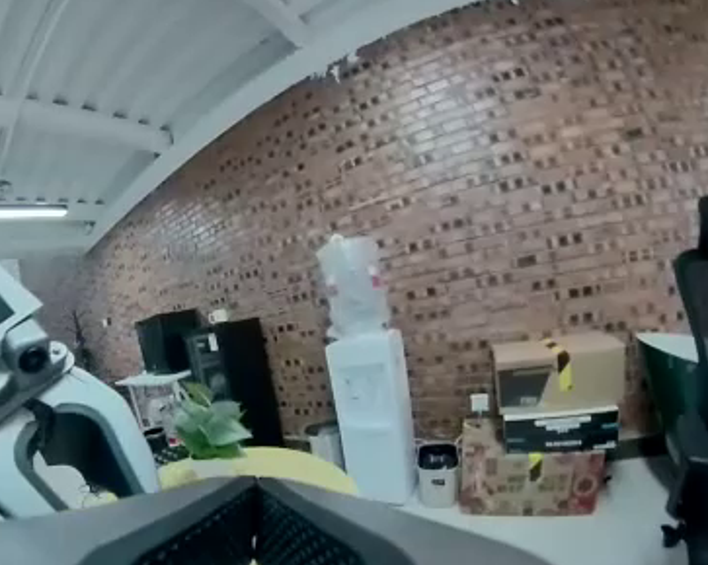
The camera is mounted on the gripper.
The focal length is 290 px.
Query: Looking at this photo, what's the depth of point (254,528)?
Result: 8.0 cm.
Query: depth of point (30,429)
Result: 8.2 cm.
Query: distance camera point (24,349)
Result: 9.0 cm.
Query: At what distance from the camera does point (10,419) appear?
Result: 7.5 cm.
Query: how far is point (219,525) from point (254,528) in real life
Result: 2.3 cm.
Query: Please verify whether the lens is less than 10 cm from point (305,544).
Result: Yep.
